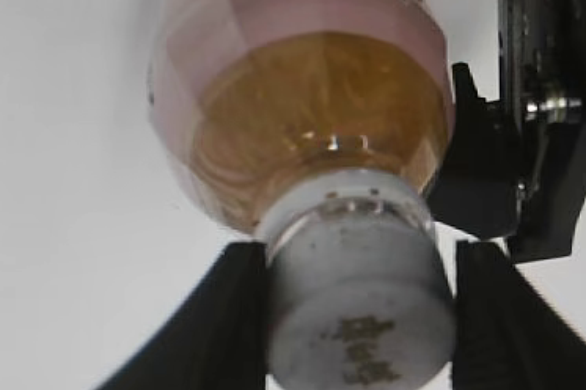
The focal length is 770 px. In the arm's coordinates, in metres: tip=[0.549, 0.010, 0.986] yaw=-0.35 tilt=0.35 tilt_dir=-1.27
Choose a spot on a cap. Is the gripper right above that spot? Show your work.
Cap: at (360, 323)
Where the gripper would land: (363, 306)
Offset right in the image ~ -0.003 m
Offset up in the image ~ 0.011 m, after correcting for the viewing angle (in raw pixels, the point is below the landing spot)
Image right, in the arm's axes = (cos(yaw), sin(yaw)) = (cos(-0.35), sin(-0.35)) = (0.939, -0.343)
Image up, in the arm's axes = (-sin(yaw), cos(yaw)) = (0.343, 0.939)
Move = offset right * image right + offset up * image up = -0.003 * (0.939, -0.343) + 0.011 * (0.343, 0.939) = (0.001, 0.011) m
New position = tip + move = (0.549, 0.010) + (0.001, 0.011) = (0.550, 0.021) m
Distance to move = sqrt(0.001**2 + 0.011**2) = 0.011 m
Lined up (within 0.02 m)? 0.011 < 0.02, so yes
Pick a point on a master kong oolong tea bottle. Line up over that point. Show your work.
Master kong oolong tea bottle: at (297, 118)
Where the gripper would land: (363, 306)
Offset right in the image ~ -0.005 m
Offset up in the image ~ 0.016 m
Image right, in the arm's axes = (cos(yaw), sin(yaw)) = (cos(-0.35), sin(-0.35)) = (0.939, -0.343)
Image up, in the arm's axes = (-sin(yaw), cos(yaw)) = (0.343, 0.939)
Move = offset right * image right + offset up * image up = -0.005 * (0.939, -0.343) + 0.016 * (0.343, 0.939) = (0.001, 0.017) m
New position = tip + move = (0.549, 0.010) + (0.001, 0.017) = (0.550, 0.027) m
Distance to move = sqrt(0.001**2 + 0.017**2) = 0.017 m
Lined up before the move (within 0.02 m)? 0.017 < 0.02, so yes
